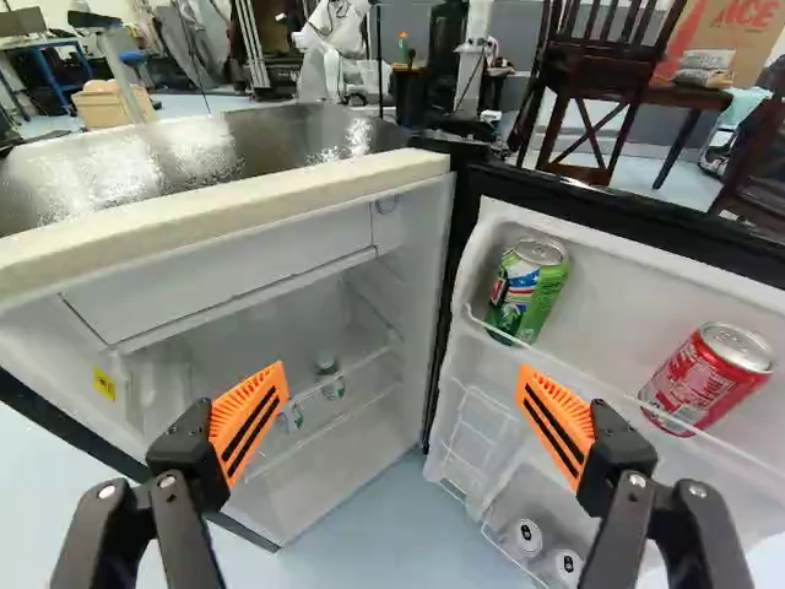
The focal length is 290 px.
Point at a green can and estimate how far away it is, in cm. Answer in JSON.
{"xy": [535, 266], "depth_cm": 27.4}
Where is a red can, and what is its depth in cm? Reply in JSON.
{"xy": [724, 362], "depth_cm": 21.6}
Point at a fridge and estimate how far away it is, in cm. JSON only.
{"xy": [107, 349], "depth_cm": 26.5}
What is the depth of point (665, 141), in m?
2.766
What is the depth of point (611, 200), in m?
0.255
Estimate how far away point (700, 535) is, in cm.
8.4
